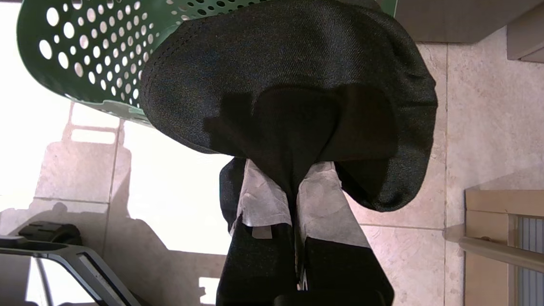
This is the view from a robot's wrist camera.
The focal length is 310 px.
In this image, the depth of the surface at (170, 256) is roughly 574 mm.
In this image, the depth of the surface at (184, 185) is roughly 591 mm.
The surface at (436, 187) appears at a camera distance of 648 mm.
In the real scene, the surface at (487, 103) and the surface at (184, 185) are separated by 651 mm, point to point.
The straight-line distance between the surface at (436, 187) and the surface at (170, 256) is 542 mm.
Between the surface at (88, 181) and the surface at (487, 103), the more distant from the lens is the surface at (487, 103).
